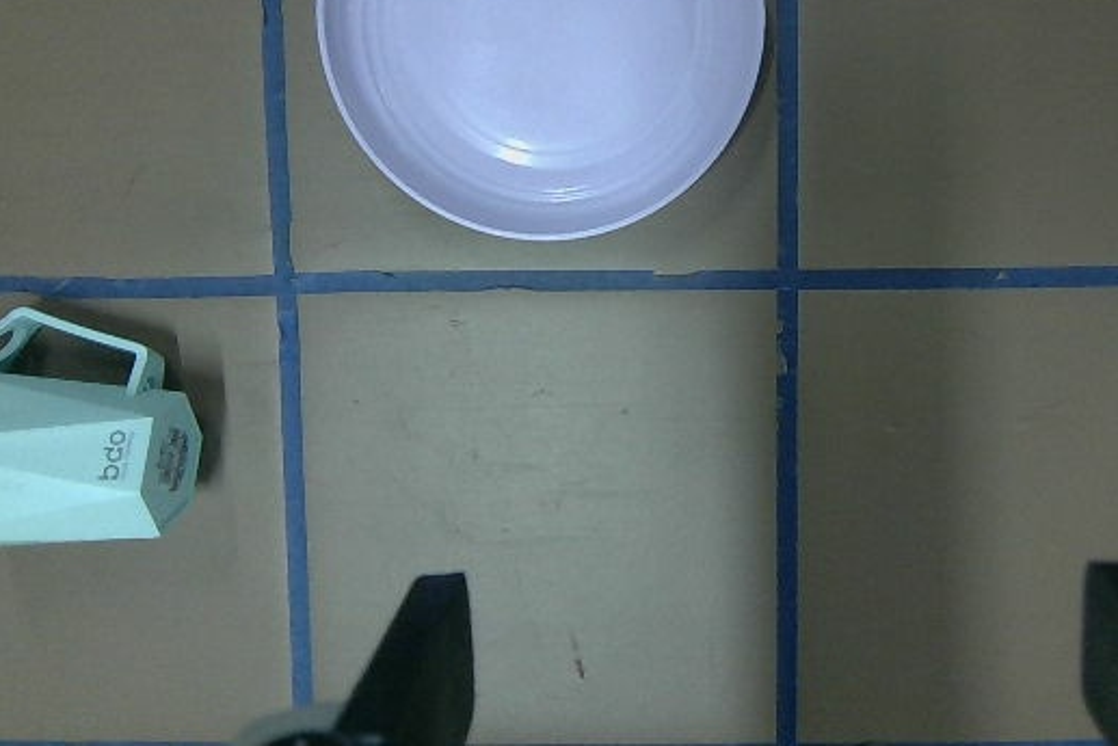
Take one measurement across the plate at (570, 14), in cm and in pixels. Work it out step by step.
Physical span ≈ 20.4 cm
Opposite edges: (316, 14), (764, 14)
Apparent span = 764 - 316 = 448 px
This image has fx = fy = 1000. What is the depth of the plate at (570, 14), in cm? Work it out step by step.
Distance = focal length · physical span / apparent span = 1000 · 20.4 / 448 = 45.5 cm
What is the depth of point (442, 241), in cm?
48.4
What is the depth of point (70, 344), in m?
0.49
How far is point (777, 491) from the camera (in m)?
0.49
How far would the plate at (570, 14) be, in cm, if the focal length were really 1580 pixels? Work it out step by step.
Distance = focal length · physical span / apparent span = 1580 · 20.4 / 448 = 71.9 cm
